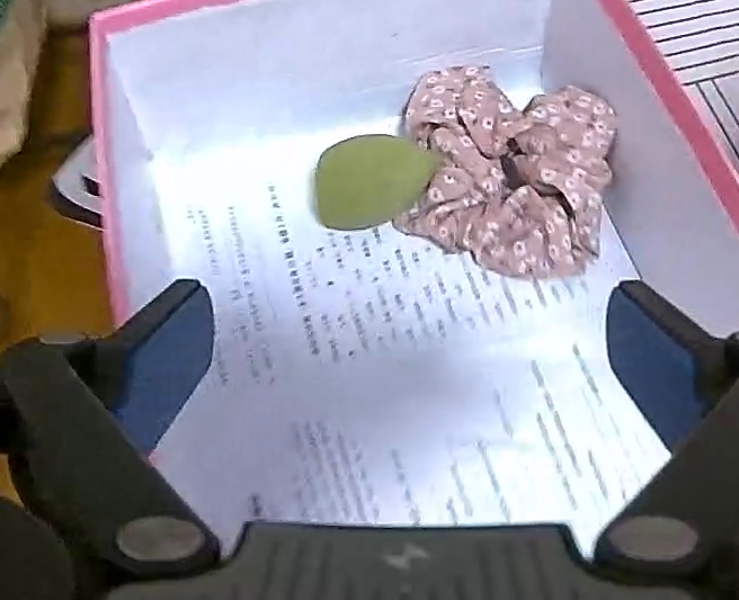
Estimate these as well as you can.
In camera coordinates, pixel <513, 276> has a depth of 36.4 centimeters.
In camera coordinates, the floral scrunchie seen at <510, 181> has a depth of 35.3 centimeters.
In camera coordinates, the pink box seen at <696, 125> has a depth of 27.3 centimeters.
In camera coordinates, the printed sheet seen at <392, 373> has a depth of 35.0 centimeters.
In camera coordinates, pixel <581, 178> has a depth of 33.7 centimeters.
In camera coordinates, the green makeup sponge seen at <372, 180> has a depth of 35.6 centimeters.
